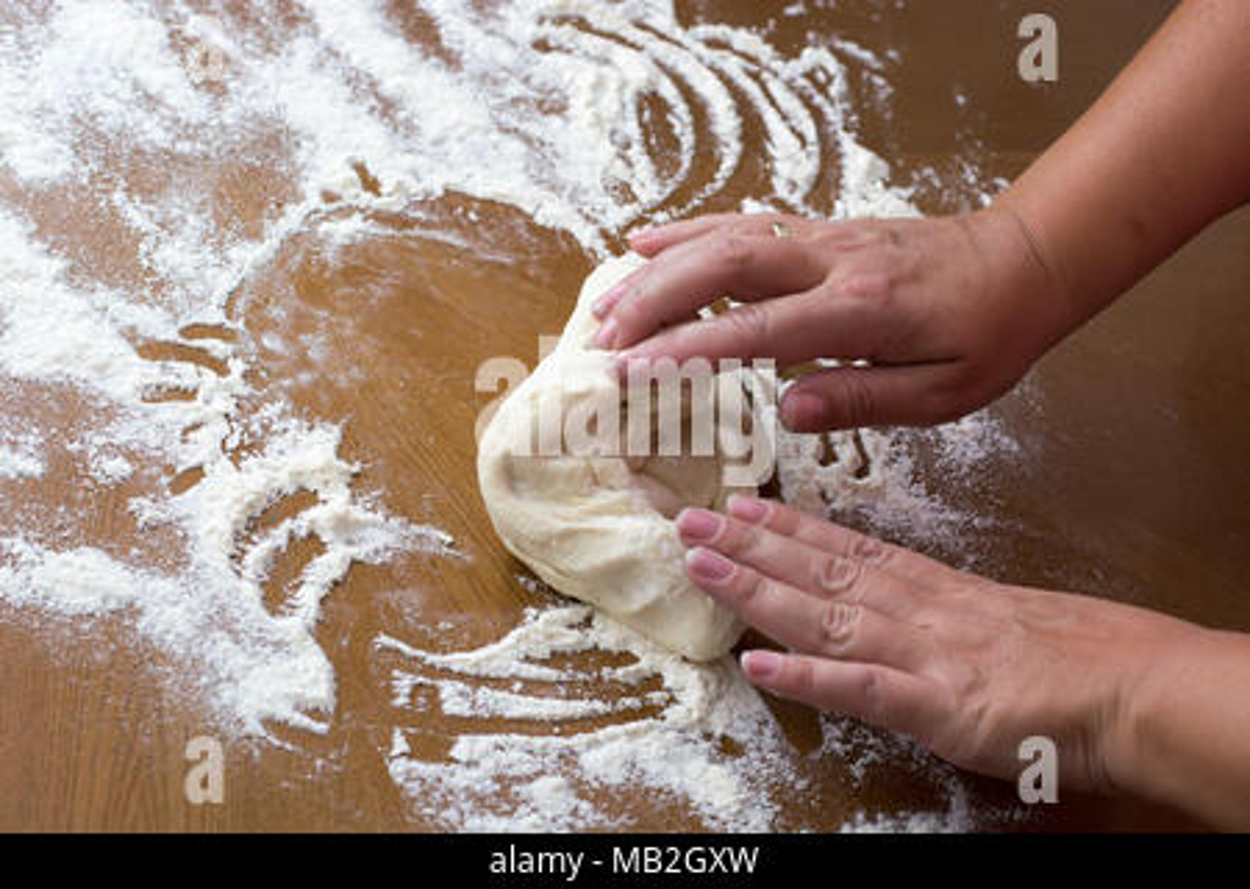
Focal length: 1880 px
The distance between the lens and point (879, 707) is 606 mm.
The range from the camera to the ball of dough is 656 mm.
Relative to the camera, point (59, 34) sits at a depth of 823 mm.
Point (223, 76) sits 817 mm from the camera.
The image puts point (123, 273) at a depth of 733 mm.
